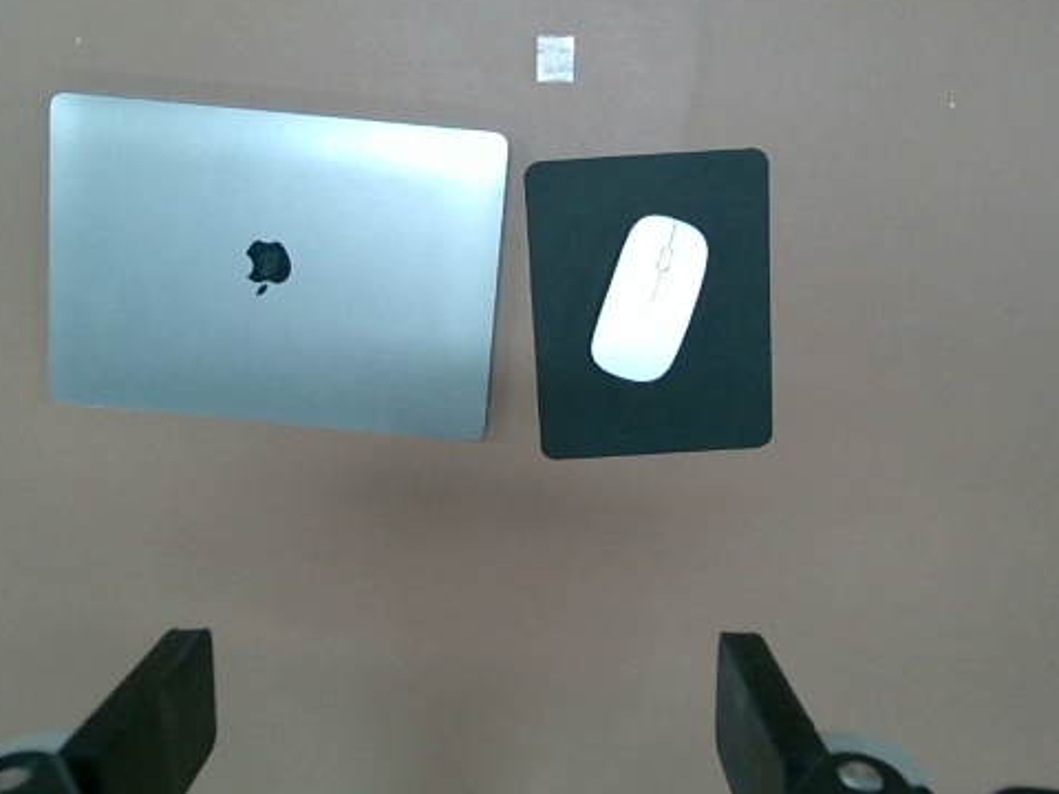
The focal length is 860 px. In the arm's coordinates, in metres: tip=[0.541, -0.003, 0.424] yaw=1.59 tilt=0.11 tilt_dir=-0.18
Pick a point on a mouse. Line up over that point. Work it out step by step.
Mouse: pixel (654, 292)
Spot straight below the gripper: (518, 300)
Offset right in the image ≈ 0.092 m
Offset up in the image ≈ 0.004 m
Image right, in the arm's axes = (cos(yaw), sin(yaw)) = (cos(1.59), sin(1.59)) = (-0.019, 1.000)
Image up, in the arm's axes = (-sin(yaw), cos(yaw)) = (-1.000, -0.019)
Move = offset right * image right + offset up * image up = 0.092 * (-0.019, 1.000) + 0.004 * (-1.000, -0.019) = (-0.006, 0.092) m
New position = tip + move = (0.541, -0.003) + (-0.006, 0.092) = (0.535, 0.089) m
Distance to move = sqrt((-0.006)^2 + 0.092^2) = 0.092 m
Already lined up (within 0.02 m)? 0.092 >= 0.02, so no
